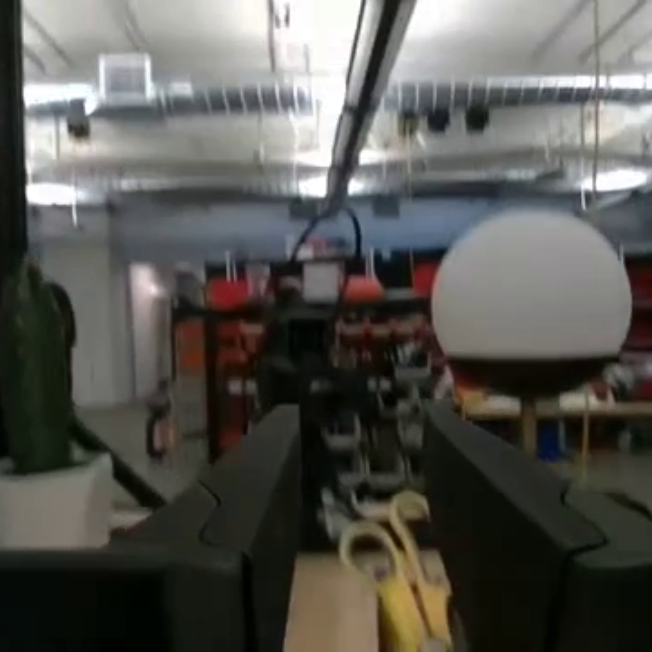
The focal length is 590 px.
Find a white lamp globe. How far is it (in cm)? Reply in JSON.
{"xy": [529, 292], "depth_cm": 55.4}
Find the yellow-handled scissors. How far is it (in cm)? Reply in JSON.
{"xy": [413, 598], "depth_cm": 38.3}
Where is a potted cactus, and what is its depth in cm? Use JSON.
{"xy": [42, 489], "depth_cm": 59.1}
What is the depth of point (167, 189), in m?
5.24
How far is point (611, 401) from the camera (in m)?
2.43
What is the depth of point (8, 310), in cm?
61.3
